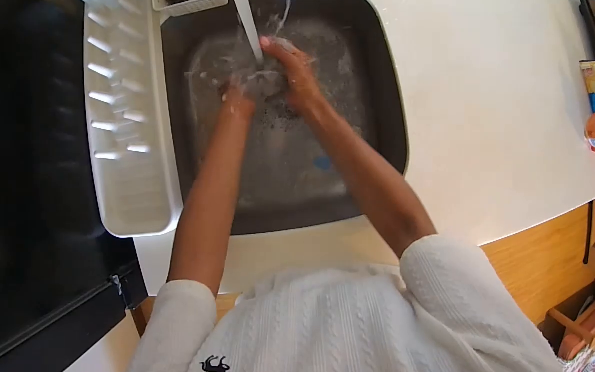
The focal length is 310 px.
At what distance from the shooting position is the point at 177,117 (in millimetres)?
589

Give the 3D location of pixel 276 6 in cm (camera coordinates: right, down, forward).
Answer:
(-2.8, -29.5, 44.4)

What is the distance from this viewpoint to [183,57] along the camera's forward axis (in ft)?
1.824

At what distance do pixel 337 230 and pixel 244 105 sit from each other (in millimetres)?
229

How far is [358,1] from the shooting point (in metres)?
0.493

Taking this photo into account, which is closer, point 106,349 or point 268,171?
point 106,349

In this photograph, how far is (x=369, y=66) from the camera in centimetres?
55.3

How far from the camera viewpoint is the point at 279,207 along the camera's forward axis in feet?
2.178

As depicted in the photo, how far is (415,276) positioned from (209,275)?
21.8 cm

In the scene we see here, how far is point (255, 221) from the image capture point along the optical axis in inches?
26.75

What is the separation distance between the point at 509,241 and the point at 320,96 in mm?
1213

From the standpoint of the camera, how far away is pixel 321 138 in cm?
42.1

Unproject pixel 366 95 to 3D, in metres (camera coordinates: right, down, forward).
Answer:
(0.140, -0.177, 0.583)

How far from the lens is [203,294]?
28.8 centimetres

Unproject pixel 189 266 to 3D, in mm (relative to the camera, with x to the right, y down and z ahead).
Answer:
(-119, 92, 322)

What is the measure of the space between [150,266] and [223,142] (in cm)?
24.4

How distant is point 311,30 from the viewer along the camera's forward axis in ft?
1.950

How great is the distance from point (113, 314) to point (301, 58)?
1.642 feet

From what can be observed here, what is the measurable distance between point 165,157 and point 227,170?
3.80 inches
